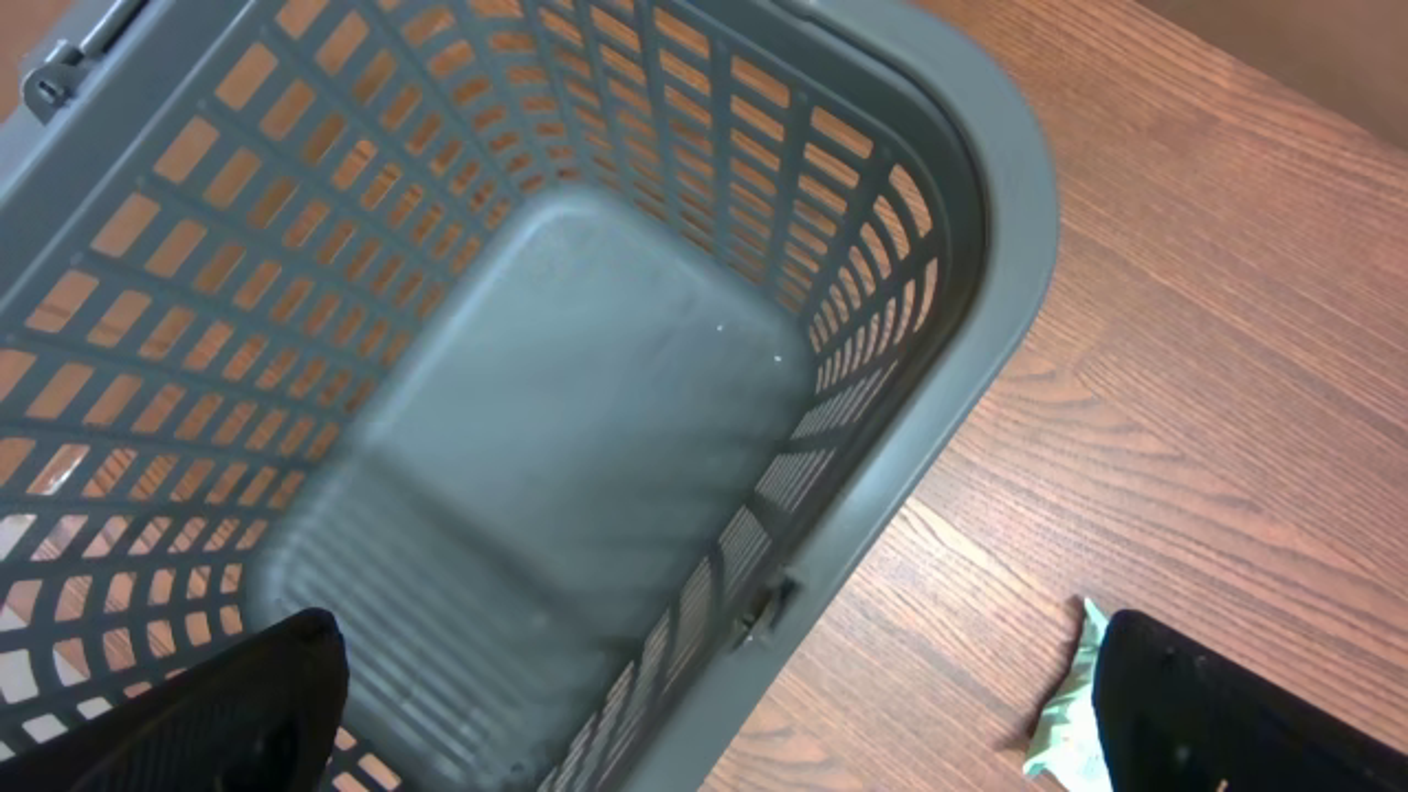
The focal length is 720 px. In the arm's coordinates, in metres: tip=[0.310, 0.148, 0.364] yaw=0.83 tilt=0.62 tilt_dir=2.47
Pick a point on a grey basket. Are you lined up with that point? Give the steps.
Grey basket: pixel (619, 240)
Spot straight below the gripper: (730, 543)
Error right in the picture ≈ -0.076 m
Error up in the picture ≈ 0.196 m
Picture right, in the arm's axes = (cos(yaw), sin(yaw)) = (cos(0.83), sin(0.83)) = (0.675, 0.738)
Picture up, in the arm's axes = (-sin(yaw), cos(yaw)) = (-0.738, 0.675)
Move = error right · picture right + error up · picture up = -0.076 · (0.675, 0.738) + 0.196 · (-0.738, 0.675) = (-0.196, 0.076) m
Target = tip + move = (0.310, 0.148) + (-0.196, 0.076) = (0.114, 0.224) m
Length of the move = √((-0.196)² + 0.076²) = 0.210 m
Lined up (within 0.02 m)? 0.210 ≥ 0.02, so no
